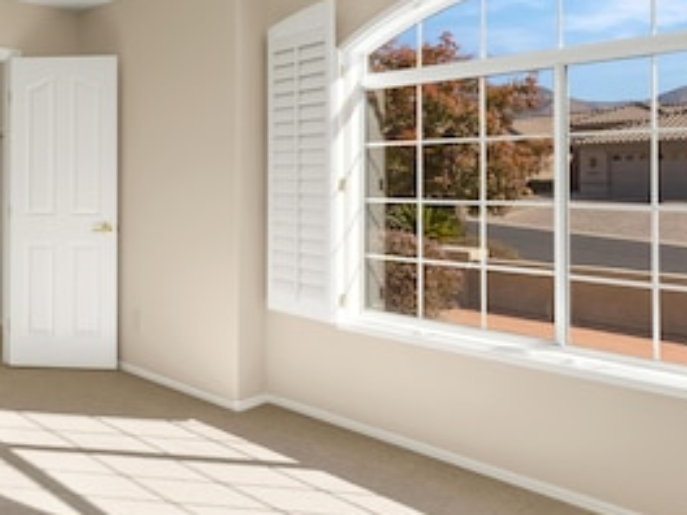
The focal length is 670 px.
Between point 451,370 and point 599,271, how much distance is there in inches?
31.0

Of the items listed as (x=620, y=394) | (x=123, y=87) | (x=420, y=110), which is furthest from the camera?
(x=123, y=87)

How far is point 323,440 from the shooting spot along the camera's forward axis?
12.1ft

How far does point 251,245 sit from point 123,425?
4.16 feet

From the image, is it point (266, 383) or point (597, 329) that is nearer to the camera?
point (597, 329)

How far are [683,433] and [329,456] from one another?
4.68ft

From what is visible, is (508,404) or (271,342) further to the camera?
(271,342)

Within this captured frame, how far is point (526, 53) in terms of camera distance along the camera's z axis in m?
3.34

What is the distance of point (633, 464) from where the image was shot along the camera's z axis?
3.13 meters

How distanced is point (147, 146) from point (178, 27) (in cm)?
83

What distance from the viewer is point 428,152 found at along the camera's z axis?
373 centimetres

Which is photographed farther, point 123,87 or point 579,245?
point 123,87

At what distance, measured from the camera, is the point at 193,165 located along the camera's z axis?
4.11 metres

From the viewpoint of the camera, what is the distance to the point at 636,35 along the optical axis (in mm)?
3098

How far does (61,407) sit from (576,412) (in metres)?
2.62

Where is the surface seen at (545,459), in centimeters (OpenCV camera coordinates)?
(79, 84, 333)

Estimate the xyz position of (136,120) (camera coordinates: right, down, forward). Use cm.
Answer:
(-143, -95, 440)

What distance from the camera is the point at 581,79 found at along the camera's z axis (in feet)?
10.7

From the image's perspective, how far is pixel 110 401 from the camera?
12.9 ft

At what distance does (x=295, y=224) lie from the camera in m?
3.96

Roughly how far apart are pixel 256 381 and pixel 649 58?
8.51 ft

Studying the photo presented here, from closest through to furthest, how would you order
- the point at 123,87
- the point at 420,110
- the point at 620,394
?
1. the point at 620,394
2. the point at 420,110
3. the point at 123,87

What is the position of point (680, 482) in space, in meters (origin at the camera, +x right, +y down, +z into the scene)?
(1.17, 0.81, 3.05)
